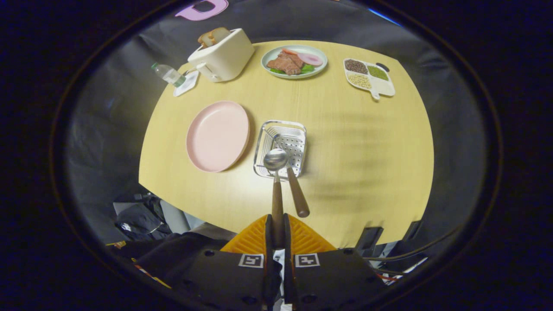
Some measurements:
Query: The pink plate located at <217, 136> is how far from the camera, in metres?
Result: 0.359 metres
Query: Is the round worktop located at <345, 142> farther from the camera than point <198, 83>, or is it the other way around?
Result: point <198, 83>
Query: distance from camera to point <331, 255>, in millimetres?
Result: 64 millimetres
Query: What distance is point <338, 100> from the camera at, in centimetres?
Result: 31.2 centimetres
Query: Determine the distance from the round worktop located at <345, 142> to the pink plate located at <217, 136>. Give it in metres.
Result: 0.329 metres
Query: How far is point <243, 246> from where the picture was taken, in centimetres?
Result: 8.2 centimetres
